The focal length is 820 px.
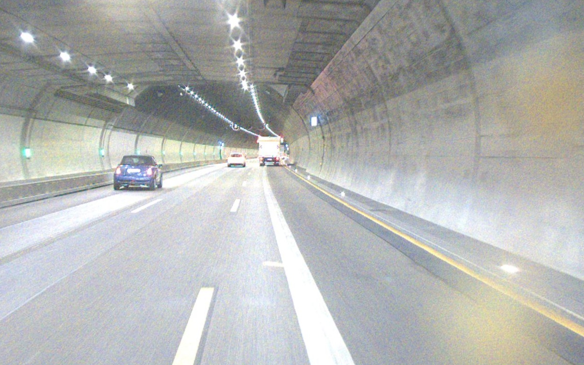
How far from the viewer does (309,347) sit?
6640 millimetres

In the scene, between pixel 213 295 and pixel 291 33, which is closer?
pixel 213 295

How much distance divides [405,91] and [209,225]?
6.90m

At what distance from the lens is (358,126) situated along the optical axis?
32.9 metres

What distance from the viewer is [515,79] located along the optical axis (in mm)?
12937

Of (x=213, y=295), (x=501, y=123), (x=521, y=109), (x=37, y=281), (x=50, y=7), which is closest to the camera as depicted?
(x=213, y=295)

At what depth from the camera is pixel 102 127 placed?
5975 cm

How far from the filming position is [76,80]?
3932 centimetres

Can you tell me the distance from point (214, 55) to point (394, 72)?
12.0 m

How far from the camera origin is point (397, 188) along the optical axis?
22.9m

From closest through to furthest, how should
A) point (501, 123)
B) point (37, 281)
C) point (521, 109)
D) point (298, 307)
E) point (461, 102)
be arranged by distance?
point (298, 307), point (37, 281), point (521, 109), point (501, 123), point (461, 102)

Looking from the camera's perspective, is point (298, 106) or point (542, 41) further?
point (298, 106)

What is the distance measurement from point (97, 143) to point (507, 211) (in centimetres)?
4932

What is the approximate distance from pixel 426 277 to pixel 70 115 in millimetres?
41303

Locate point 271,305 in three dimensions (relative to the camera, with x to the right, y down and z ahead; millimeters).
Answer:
(-211, 1201, 8400)

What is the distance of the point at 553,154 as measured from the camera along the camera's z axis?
11.6m

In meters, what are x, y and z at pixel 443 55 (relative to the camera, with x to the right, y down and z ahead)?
(3.14, -2.50, 16.86)

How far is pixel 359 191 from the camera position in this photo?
30.3 m

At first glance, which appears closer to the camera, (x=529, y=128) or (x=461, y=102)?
(x=529, y=128)

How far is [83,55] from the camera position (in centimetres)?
3116

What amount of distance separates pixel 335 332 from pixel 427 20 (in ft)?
34.9

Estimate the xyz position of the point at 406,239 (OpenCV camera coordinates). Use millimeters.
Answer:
(2107, 1005, 15140)

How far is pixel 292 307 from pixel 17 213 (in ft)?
46.0
